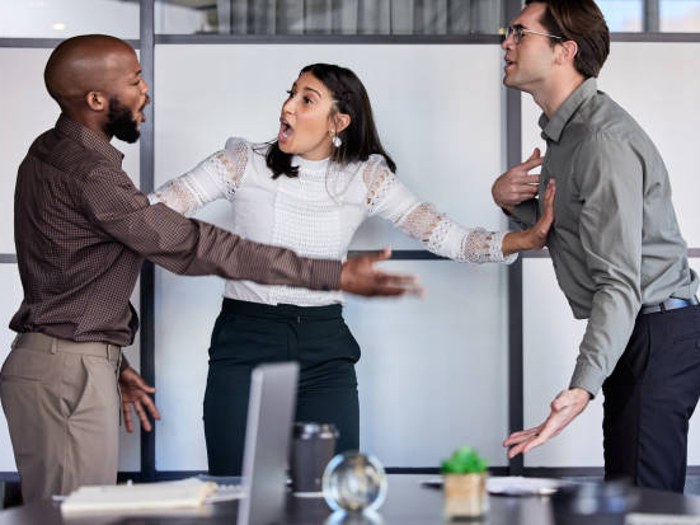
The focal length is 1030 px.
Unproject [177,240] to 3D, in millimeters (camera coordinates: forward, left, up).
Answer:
(2610, 436, 55)

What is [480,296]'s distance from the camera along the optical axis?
13.6 ft

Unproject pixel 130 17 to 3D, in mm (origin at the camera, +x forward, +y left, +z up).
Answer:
(4117, 875, 976)

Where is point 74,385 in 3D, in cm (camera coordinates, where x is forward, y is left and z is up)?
(279, 74, -33)

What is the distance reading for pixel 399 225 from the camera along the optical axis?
3680mm

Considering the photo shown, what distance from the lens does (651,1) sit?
4.16 meters

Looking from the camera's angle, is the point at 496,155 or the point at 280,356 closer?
the point at 280,356

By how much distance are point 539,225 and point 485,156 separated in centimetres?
99

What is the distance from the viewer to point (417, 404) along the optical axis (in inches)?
164

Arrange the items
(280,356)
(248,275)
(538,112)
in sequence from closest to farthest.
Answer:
(248,275) < (280,356) < (538,112)

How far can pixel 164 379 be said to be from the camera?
13.6ft

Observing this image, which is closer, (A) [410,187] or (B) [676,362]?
(B) [676,362]

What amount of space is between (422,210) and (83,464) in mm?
1496

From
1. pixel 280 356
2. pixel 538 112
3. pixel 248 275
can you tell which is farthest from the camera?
pixel 538 112

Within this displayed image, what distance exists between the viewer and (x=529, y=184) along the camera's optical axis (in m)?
3.45

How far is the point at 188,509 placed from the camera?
2053 millimetres

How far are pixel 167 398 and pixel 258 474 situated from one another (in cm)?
247

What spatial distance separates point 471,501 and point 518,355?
2.25 metres

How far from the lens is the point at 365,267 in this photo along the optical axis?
98.3 inches

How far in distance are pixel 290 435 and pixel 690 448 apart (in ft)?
8.17

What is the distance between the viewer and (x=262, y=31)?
4.17m

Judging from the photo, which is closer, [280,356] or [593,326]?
[593,326]

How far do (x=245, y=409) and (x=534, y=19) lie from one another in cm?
156
